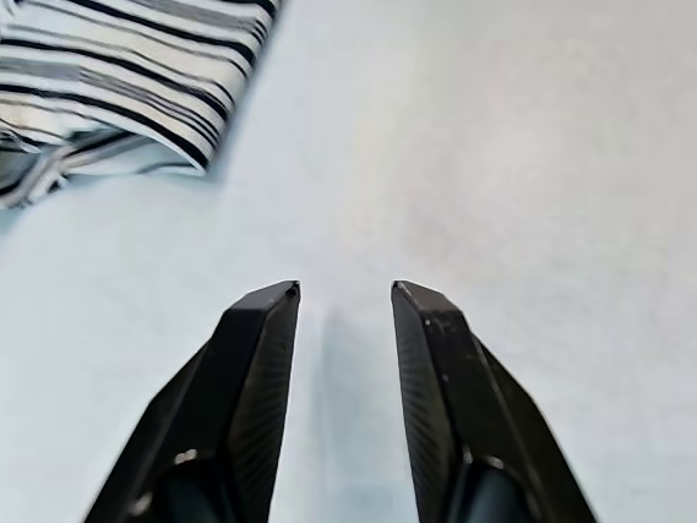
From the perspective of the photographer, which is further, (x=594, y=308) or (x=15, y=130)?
(x=15, y=130)

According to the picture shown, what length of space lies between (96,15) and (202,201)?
11.2cm

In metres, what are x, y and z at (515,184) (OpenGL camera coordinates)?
(0.064, 0.030, -0.142)

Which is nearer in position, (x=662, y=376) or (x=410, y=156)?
(x=662, y=376)

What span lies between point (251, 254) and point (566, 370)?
124 millimetres

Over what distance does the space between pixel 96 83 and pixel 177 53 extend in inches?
1.54

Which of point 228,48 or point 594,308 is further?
point 228,48

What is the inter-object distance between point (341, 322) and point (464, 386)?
0.267 feet

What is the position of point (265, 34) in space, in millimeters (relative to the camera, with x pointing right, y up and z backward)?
(-42, 114, -193)

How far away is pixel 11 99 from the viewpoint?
184mm

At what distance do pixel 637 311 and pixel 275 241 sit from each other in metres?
0.133

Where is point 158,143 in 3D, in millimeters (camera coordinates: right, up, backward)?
(-86, 53, -173)

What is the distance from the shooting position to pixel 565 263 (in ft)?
0.421

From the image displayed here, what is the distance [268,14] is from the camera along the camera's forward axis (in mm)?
195

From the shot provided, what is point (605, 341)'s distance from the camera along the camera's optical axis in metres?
0.118

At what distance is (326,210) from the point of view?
0.156m

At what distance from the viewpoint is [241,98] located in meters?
0.186

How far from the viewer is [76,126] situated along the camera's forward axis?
17.5 centimetres

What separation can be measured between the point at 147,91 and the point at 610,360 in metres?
0.215

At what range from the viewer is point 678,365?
0.111m

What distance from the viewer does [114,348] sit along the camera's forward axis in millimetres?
157
